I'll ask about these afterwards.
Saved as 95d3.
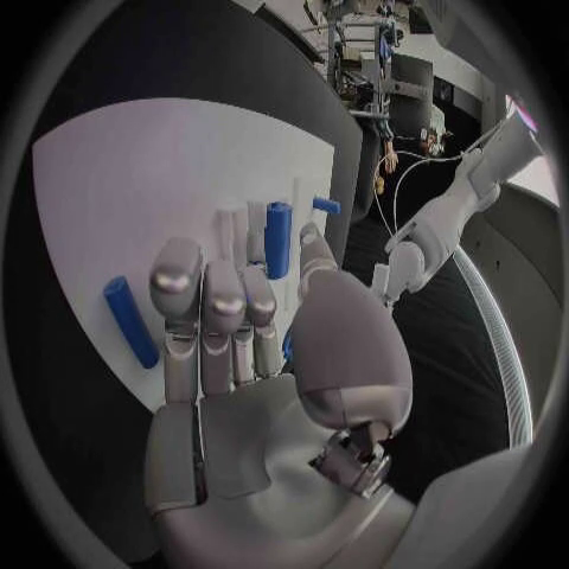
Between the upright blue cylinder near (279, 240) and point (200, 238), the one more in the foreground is point (200, 238).
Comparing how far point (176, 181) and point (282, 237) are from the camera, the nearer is point (176, 181).
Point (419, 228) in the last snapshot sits 10.2 inches from the camera.
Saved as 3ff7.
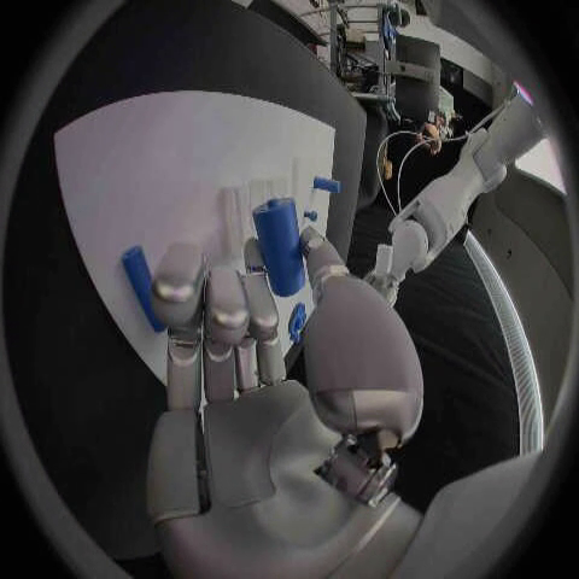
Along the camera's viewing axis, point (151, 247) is 3.4 inches out.
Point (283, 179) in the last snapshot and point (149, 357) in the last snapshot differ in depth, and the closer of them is point (149, 357) in the last snapshot.
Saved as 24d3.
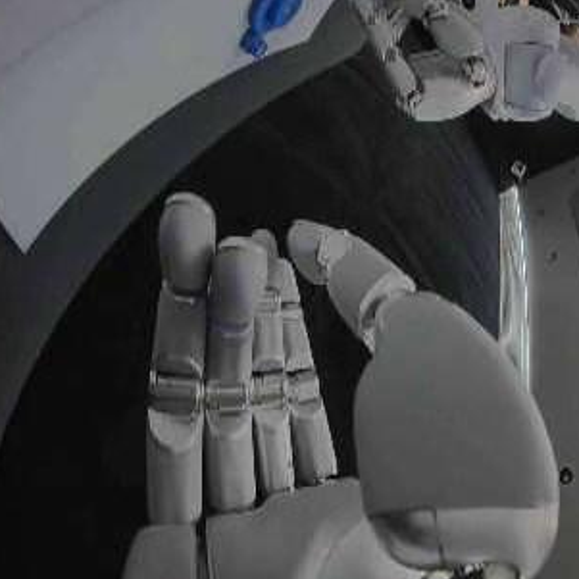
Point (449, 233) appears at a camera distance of 51.1 inches.
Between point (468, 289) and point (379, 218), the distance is 30.0 inches.
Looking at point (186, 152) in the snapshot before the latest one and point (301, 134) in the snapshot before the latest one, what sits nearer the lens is point (186, 152) in the snapshot before the latest one.
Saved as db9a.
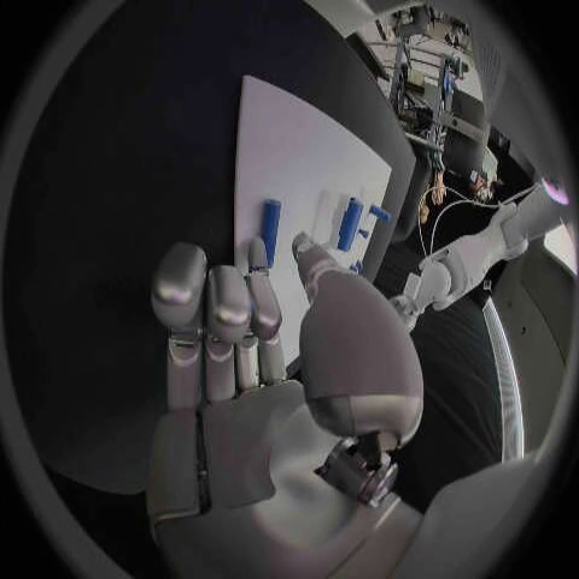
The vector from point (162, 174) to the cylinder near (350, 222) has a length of 8.1 inches.
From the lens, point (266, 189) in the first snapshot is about 5.6 inches away.
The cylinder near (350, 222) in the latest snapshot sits 7.8 inches from the camera.
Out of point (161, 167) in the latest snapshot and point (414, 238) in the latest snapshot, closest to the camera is point (161, 167) in the latest snapshot.
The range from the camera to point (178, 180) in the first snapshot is 3.1 inches.
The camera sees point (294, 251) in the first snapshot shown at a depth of 8.9 inches.
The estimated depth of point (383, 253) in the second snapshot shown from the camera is 11.6 inches.
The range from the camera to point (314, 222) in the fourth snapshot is 7.4 inches.
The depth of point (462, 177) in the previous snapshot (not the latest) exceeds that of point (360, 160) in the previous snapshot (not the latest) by 21.5 inches.
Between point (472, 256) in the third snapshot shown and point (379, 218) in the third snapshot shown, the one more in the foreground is point (379, 218) in the third snapshot shown.
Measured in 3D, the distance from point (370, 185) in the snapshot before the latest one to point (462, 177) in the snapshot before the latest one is 44.5 inches.
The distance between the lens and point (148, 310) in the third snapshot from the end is 3.3 inches.
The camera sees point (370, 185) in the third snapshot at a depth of 41.2 inches.
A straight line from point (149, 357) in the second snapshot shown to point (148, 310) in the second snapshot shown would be 1.8 inches long.
